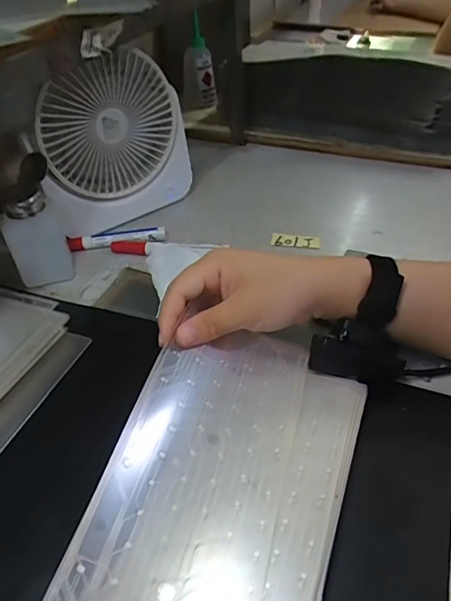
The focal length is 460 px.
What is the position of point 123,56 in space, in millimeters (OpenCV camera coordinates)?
(-102, -243, 459)

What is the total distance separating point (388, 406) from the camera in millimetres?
364

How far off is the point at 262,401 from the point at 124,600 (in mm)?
153

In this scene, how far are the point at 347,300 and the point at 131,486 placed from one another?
20.5 cm

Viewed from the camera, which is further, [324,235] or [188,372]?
[324,235]

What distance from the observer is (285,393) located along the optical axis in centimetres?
35.2

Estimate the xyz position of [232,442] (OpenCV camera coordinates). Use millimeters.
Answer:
(5, 99, 321)

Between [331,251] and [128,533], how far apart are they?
0.379m

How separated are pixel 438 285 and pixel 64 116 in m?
0.400

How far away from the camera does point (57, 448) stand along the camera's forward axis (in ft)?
1.218

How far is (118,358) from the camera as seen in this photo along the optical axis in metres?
0.427

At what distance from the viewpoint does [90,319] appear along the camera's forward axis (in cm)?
46.4

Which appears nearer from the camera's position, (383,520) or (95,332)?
(383,520)

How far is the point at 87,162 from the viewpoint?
53.6 centimetres

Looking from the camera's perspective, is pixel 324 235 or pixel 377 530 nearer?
pixel 377 530

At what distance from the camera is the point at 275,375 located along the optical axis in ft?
1.196

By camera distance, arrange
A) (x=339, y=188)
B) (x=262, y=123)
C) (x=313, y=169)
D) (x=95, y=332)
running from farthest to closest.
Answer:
(x=262, y=123) > (x=313, y=169) > (x=339, y=188) > (x=95, y=332)

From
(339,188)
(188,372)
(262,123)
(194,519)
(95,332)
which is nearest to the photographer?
(194,519)

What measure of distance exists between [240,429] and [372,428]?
0.101 metres

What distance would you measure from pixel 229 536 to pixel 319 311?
17.7 cm

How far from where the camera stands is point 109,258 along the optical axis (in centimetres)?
54.1

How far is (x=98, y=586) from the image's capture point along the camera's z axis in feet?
0.819

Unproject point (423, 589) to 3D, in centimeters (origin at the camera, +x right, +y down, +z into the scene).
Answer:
(11.7, 17.1, 27.3)
